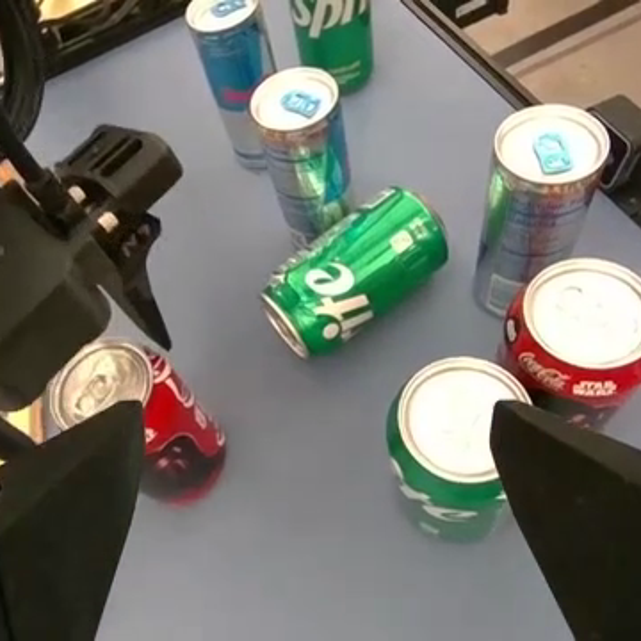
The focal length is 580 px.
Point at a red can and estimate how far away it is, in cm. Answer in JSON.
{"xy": [583, 340], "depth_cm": 24.8}
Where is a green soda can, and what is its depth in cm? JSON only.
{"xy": [344, 282], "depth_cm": 35.8}
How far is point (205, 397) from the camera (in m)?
0.410
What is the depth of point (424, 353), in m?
0.391
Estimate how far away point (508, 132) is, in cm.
28.8
